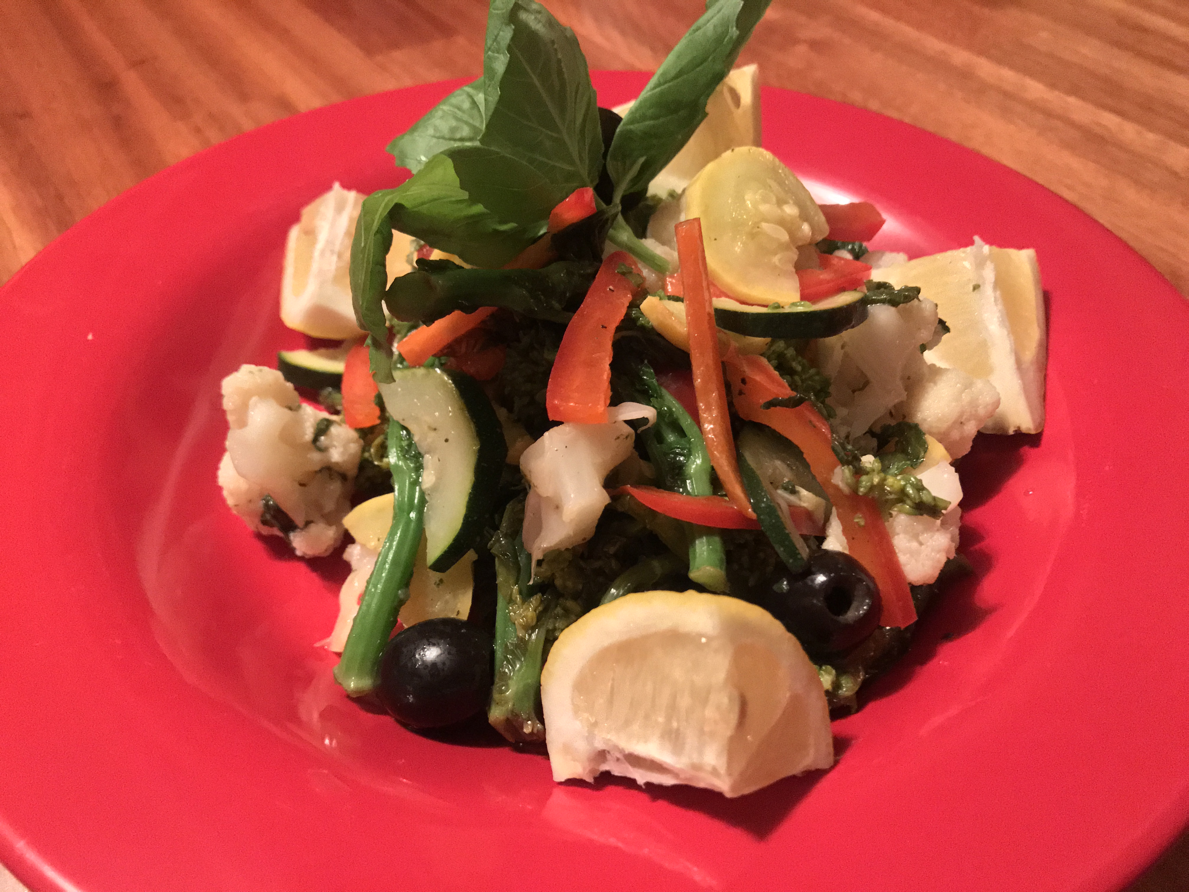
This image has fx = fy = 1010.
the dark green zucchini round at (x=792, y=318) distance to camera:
8 inches
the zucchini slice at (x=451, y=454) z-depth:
8 inches
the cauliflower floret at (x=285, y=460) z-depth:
9 inches
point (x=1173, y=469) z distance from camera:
8 inches
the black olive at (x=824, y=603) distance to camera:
7 inches
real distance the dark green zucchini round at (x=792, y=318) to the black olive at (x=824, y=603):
2 inches
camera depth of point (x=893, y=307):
9 inches
